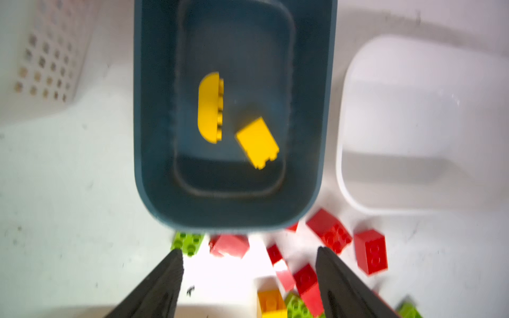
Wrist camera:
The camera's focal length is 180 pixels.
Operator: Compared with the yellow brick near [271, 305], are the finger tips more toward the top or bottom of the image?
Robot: The finger tips are nearer the top of the image than the yellow brick near [271, 305].
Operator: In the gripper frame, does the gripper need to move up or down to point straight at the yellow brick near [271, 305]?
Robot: For pointing at the yellow brick near [271, 305], the required vertical shift in the gripper's frame is down.
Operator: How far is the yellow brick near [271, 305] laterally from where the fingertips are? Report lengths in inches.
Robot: I'd say 1.0 in right.
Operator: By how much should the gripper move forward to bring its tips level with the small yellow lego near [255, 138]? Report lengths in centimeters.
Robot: Still 11.3 cm.
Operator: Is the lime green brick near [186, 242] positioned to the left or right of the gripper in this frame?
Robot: Easy: left.
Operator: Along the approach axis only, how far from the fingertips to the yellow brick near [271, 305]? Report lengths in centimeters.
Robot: Still 5.8 cm.
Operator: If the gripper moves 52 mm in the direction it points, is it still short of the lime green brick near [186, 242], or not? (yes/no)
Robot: yes
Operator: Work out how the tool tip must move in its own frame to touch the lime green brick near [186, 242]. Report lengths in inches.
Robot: Move 3.0 in left, 3.6 in down and 3.3 in forward.
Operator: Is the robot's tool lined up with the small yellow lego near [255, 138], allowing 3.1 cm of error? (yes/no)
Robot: yes
